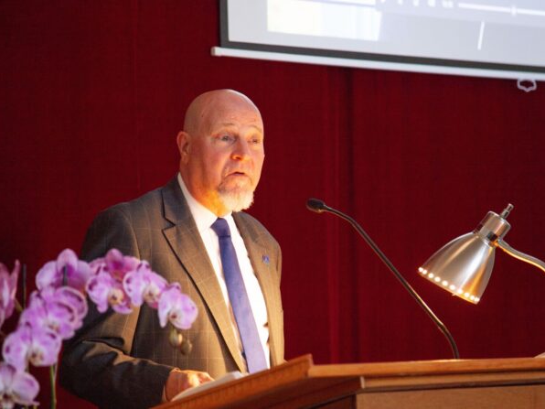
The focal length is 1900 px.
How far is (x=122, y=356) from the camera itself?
4.68m

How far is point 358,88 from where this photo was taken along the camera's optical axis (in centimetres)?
802

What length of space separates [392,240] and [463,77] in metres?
0.88

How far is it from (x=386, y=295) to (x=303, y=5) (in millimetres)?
1321

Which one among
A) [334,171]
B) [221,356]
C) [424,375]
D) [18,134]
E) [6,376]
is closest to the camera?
[6,376]

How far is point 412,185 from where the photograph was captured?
8279 mm

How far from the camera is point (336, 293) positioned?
791 centimetres

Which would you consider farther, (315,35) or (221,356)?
(315,35)

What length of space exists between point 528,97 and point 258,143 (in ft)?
10.3

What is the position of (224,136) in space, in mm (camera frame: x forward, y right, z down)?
(5735, -145, -204)

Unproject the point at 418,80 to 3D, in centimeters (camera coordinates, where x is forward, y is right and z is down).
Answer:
(833, 64, -54)

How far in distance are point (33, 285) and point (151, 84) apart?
98 centimetres

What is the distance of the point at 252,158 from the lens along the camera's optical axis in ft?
18.9

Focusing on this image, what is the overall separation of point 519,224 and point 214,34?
6.62 feet

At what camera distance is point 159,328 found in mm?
5083

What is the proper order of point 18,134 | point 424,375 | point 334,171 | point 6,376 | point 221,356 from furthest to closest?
point 334,171, point 18,134, point 221,356, point 424,375, point 6,376

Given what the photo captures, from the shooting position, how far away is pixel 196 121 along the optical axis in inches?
229

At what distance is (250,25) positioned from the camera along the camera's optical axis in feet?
24.2

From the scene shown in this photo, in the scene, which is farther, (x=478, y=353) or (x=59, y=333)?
(x=478, y=353)

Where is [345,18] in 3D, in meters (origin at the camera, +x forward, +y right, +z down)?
(7.70, 0.29, -0.75)

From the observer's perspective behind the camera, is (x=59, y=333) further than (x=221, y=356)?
No

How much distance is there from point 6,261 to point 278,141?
1.49 metres

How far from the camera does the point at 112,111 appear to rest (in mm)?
7085
